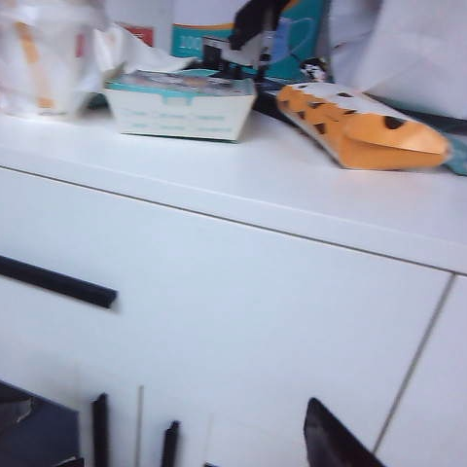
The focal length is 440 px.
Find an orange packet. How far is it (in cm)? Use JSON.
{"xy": [362, 127], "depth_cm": 32.3}
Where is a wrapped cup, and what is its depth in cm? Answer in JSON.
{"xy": [42, 58], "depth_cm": 38.7}
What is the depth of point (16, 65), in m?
0.39
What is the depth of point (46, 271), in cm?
37.9
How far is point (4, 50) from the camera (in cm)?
39.0
